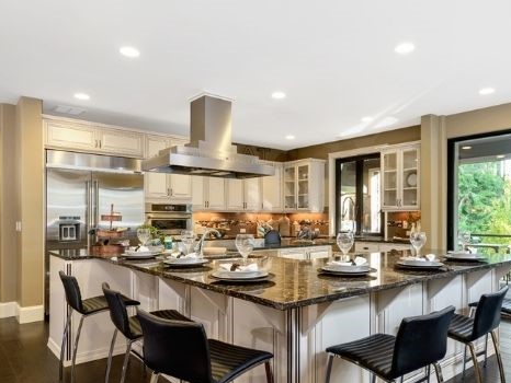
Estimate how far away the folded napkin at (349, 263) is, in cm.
239.3
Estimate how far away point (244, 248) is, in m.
2.443
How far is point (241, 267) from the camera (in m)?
2.168
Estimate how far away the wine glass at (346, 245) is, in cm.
255.5
